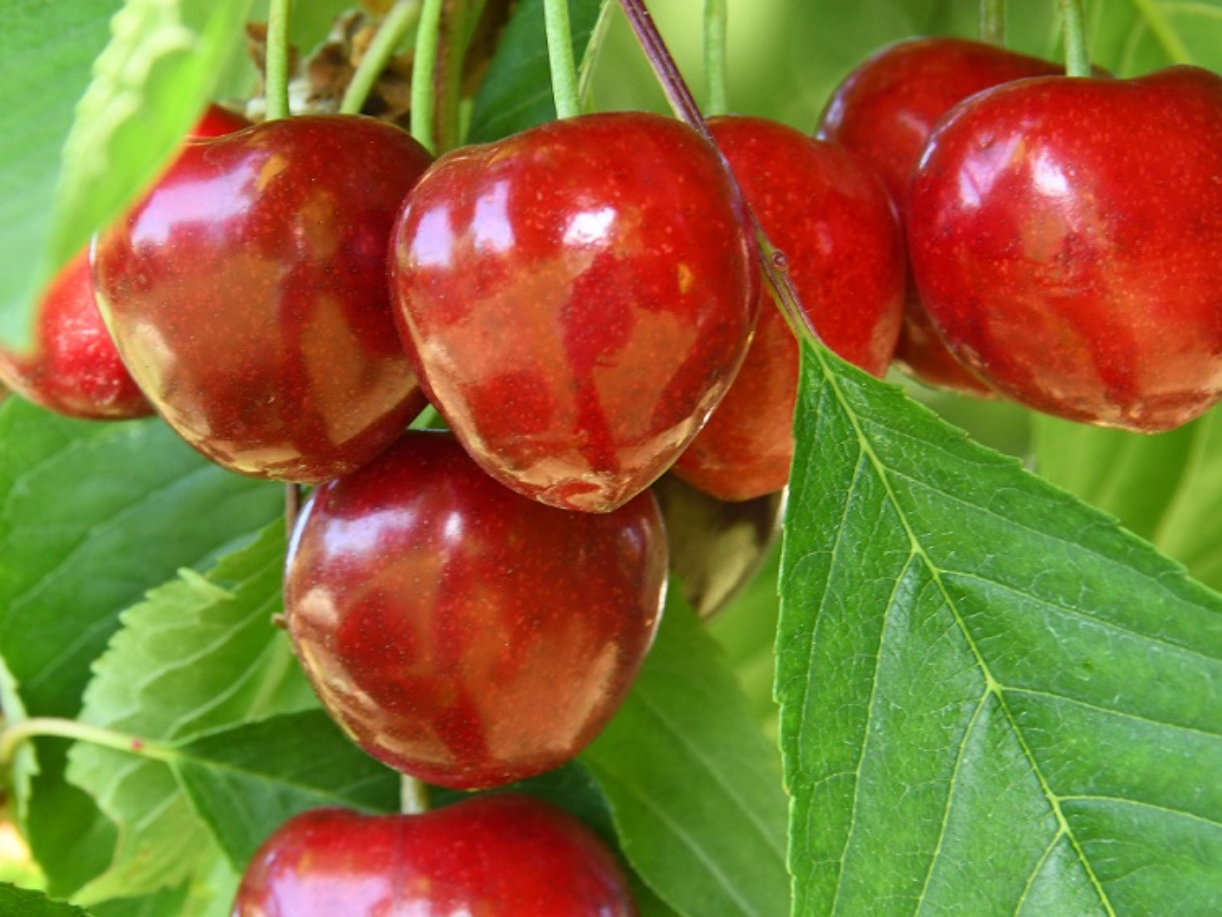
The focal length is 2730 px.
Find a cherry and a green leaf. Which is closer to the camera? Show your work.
Cherry: at (579, 301), depth ~ 15.9 cm
Green leaf: at (181, 699), depth ~ 21.8 cm
Depths: 15.9 < 21.8
Closer to the camera: cherry
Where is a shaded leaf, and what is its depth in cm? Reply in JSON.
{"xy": [699, 787], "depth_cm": 20.1}
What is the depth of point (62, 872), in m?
0.23
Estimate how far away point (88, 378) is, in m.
0.19
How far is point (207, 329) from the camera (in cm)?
16.7
